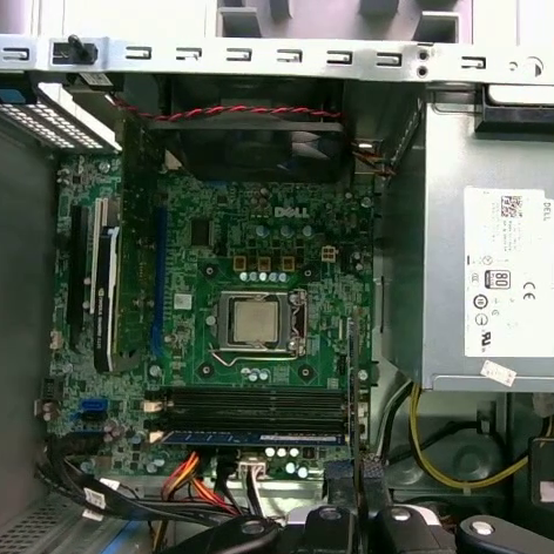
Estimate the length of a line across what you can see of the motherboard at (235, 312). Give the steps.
Physical size ≈ 24.1 cm
Edges: (55, 297), (371, 325)
Size in pixels = √((371 − 55)² + (325 − 297)²) = 317 px
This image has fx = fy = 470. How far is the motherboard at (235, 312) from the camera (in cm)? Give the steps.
Distance = focal length × physical size ÷ size in pixels = 470 × 24.1 ÷ 317 = 35.7 cm
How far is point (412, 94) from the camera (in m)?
0.223
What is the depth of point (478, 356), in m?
0.212
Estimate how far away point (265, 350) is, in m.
0.347
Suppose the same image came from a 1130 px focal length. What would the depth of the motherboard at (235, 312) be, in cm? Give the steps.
Distance = focal length × physical size ÷ size in pixels = 1130 × 24.1 ÷ 317 = 85.9 cm
